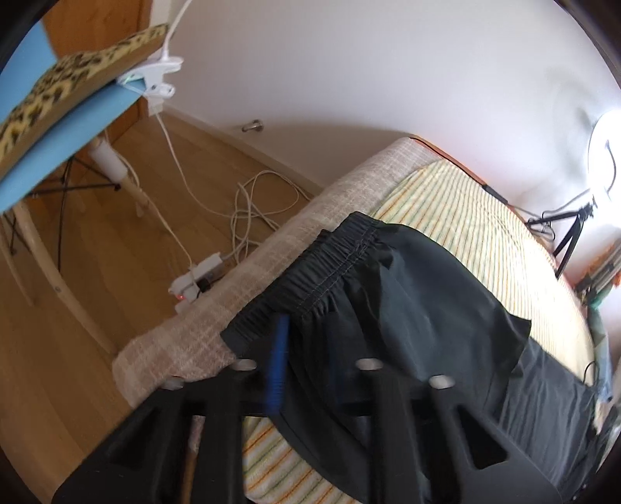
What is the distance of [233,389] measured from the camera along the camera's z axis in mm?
62

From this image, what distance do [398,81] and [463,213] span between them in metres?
0.383

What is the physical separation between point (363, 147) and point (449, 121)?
0.833 ft

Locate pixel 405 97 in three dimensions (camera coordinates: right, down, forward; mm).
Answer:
(235, -376, 452)

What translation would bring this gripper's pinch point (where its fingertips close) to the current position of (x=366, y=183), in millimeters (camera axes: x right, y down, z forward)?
(72, -120, 145)

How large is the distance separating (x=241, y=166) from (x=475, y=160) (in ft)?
2.460

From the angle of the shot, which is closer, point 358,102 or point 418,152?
point 418,152

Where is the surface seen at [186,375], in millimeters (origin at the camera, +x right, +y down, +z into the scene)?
(-75, 75, 121)

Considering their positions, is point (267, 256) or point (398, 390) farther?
point (267, 256)

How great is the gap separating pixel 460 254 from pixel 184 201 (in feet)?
2.377

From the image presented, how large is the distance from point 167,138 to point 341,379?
1063 mm

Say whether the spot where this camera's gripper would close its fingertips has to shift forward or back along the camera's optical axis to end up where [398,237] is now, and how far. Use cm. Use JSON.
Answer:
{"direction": "forward", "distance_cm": 4.2}

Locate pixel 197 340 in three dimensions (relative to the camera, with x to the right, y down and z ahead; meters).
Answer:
(-0.071, 0.056, 0.135)

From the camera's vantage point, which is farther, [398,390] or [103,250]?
[103,250]

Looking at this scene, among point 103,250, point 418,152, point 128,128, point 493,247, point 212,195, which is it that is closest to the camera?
point 493,247

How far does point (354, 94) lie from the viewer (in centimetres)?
51.5

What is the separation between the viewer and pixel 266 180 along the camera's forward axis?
0.798 meters

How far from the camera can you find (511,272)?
0.775 feet

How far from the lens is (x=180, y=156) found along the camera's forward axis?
774mm

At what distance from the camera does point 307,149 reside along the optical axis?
70.6cm

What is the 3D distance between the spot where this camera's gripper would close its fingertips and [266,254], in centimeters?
8.0

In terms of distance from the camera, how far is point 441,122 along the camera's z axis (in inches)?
17.22

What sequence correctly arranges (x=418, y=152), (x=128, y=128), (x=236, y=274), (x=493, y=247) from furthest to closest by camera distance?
1. (x=128, y=128)
2. (x=418, y=152)
3. (x=493, y=247)
4. (x=236, y=274)

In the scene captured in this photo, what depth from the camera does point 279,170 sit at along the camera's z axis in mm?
816

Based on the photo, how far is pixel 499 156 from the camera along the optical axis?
0.390 metres

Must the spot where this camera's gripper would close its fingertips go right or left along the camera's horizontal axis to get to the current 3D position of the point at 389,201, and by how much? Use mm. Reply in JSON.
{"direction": "right", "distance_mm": 93}

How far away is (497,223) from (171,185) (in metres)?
0.880
